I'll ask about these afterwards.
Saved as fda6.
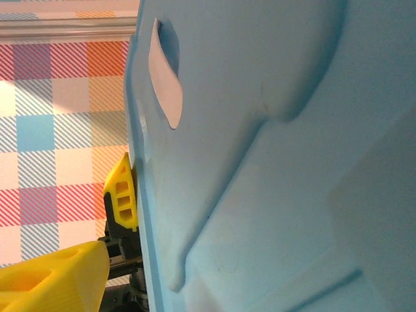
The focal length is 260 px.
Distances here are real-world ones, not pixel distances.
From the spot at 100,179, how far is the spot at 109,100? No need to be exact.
19 centimeters
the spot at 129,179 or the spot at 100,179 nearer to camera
the spot at 129,179
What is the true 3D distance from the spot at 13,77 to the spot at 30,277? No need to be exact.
71 centimeters
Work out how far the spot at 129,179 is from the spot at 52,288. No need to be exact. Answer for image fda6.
16 centimeters
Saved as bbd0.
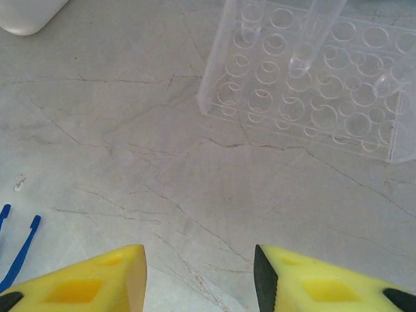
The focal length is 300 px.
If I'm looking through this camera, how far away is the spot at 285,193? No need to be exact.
20 centimeters
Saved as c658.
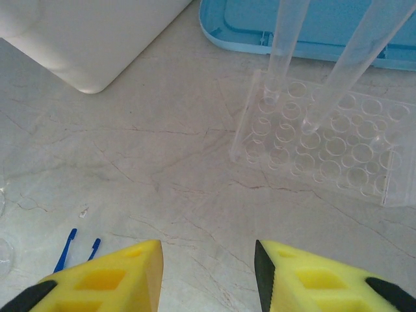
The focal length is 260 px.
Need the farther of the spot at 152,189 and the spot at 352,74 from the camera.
the spot at 152,189
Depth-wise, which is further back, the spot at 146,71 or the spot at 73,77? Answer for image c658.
the spot at 146,71
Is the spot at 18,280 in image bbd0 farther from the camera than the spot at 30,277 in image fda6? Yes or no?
yes
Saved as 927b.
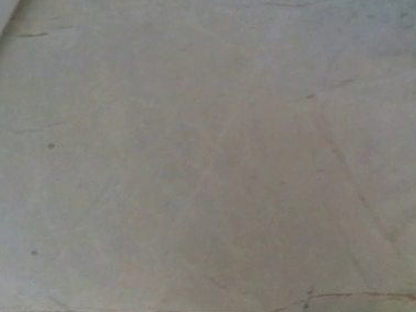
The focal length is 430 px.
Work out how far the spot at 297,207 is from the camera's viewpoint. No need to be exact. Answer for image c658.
21 centimeters
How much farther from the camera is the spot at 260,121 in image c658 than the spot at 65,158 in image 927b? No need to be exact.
11 centimeters
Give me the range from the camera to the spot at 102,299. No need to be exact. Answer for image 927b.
12 centimeters
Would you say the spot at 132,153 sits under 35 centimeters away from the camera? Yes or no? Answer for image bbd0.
yes
